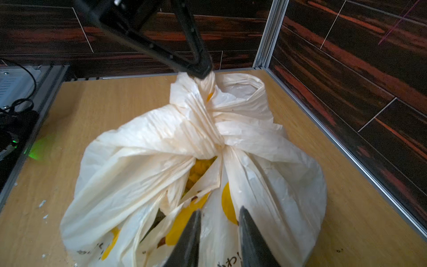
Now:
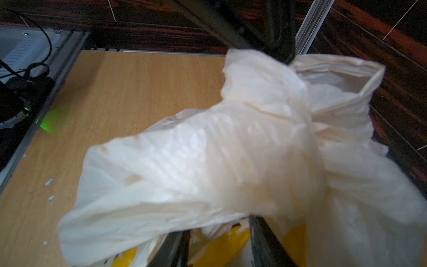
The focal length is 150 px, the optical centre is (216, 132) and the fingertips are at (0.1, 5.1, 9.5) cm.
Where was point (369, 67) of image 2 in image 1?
[260, 83]
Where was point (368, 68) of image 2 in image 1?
[260, 84]
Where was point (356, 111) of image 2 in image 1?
[250, 109]
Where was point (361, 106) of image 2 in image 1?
[255, 106]
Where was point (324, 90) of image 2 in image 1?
[225, 96]
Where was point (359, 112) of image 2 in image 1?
[253, 109]
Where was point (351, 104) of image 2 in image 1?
[242, 105]
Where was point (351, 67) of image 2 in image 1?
[255, 83]
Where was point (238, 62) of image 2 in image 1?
[176, 81]
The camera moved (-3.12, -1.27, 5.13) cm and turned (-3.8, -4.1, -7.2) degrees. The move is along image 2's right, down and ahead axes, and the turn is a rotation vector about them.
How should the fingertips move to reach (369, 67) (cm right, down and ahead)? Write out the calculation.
In image 1: (260, 83)
Lens distortion: small
Without the rotation = (260, 83) rotated by (3.8, 4.1, 7.2) degrees = (280, 77)
Parallax in x = 280 − 369 = -89 px
Pixels from centre = 280 − 216 = 64 px
Depth = (focal length × move right − pixels from centre × move ahead) / parallax = (150 × (-3.12) − 64 × 5.13) / (-89) = (-468 − 328.32) / (-89) = -796.32 / (-89) = 8.9 cm
Right of the camera ≈ 9.2 cm
Down from the camera ≈ -3.6 cm
From the fingertips = (right, down, depth) − fingertips = (9.2, -3.6, 8.9) − (0.1, 5.1, 9.5) = (9.1, -8.7, -0.6) cm
If I closed now, would that point be between the fingertips? no
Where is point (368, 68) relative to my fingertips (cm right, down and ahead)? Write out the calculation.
In image 1: (260, 84)
Lens distortion: small
Without the rotation = (260, 84) rotated by (3.8, 4.1, 7.2) degrees = (280, 78)
Parallax in x = 280 − 368 = -88 px
Pixels from centre = 280 − 216 = 64 px
Depth = (focal length × move right − pixels from centre × move ahead) / parallax = (150 × (-3.12) − 64 × 5.13) / (-88) = (-468 − 328.32) / (-88) = -796.32 / (-88) = 9.0 cm
Right of the camera ≈ 9.1 cm
Down from the camera ≈ -3.6 cm
From the fingertips = (right, down, depth) − fingertips = (9.1, -3.6, 9.0) − (0.1, 5.1, 9.5) = (9.0, -8.7, -0.5) cm
If I closed now, would that point be between the fingertips? no
